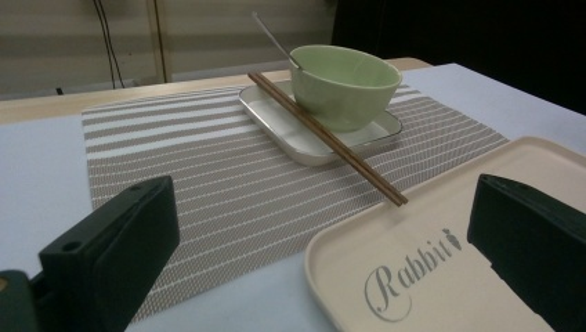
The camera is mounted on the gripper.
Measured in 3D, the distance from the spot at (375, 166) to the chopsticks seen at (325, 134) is 6cm.
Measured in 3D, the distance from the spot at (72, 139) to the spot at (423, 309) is 31cm.
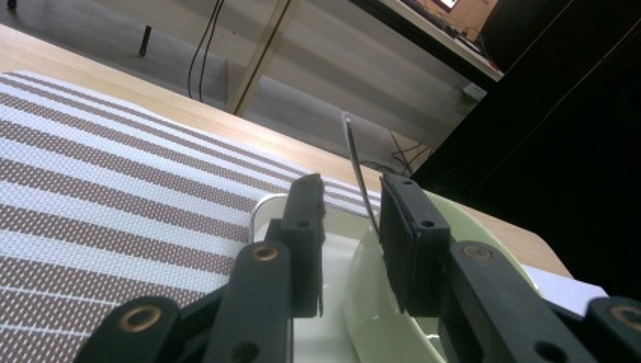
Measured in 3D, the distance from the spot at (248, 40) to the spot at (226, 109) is 34cm.
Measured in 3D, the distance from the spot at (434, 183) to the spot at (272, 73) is 80cm.
